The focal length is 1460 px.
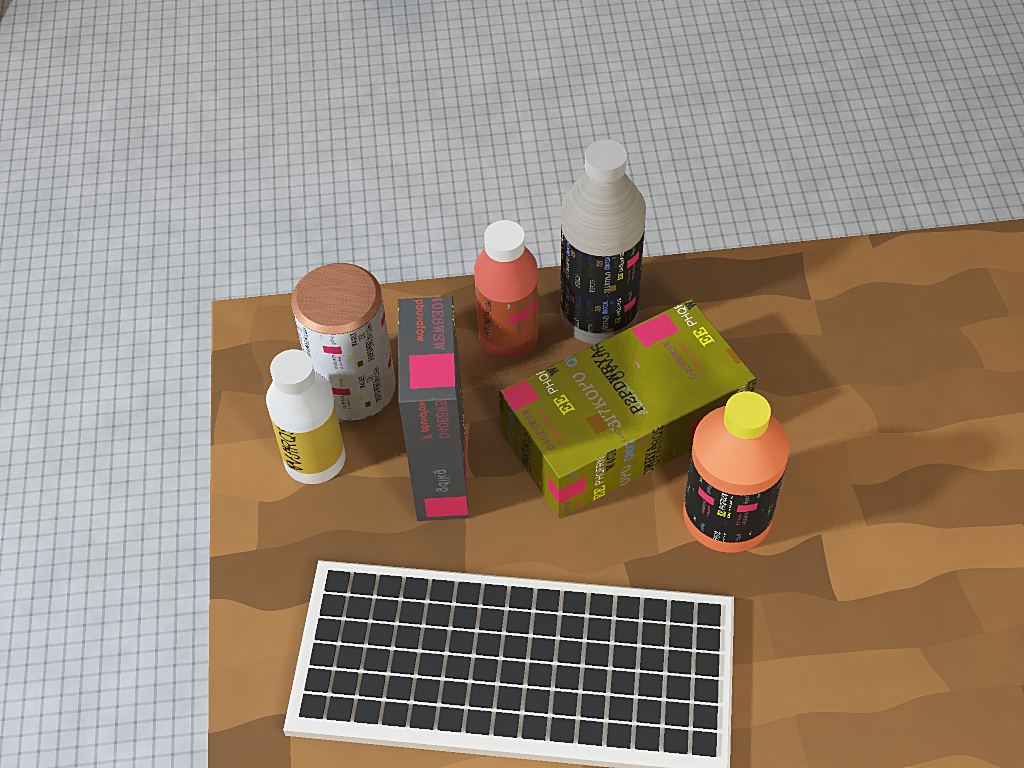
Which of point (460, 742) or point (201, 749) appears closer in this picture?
point (460, 742)

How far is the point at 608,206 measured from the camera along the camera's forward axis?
106.2 centimetres

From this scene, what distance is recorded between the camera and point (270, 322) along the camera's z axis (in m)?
1.203

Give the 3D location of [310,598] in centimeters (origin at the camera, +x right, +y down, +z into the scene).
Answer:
(-14.6, 15.6, 105.9)

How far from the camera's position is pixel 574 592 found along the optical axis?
1.038m

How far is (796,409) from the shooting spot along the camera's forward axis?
114.2cm

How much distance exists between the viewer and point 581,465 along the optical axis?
41.26 inches

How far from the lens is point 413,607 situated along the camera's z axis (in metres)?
1.034

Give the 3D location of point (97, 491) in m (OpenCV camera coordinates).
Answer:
(-0.630, 0.163, 2.219)

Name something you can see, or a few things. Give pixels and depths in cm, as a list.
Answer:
- keyboard [515, 668]: 100.6 cm
- bottle [601, 247]: 108.2 cm

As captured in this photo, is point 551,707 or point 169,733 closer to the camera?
point 551,707

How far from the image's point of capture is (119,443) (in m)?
2.267

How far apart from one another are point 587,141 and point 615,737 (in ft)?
5.797

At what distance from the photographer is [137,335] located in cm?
238.6

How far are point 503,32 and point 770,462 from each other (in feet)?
6.348

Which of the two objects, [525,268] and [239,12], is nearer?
[525,268]

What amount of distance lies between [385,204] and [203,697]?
3.046ft

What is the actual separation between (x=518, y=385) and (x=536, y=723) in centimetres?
25.1
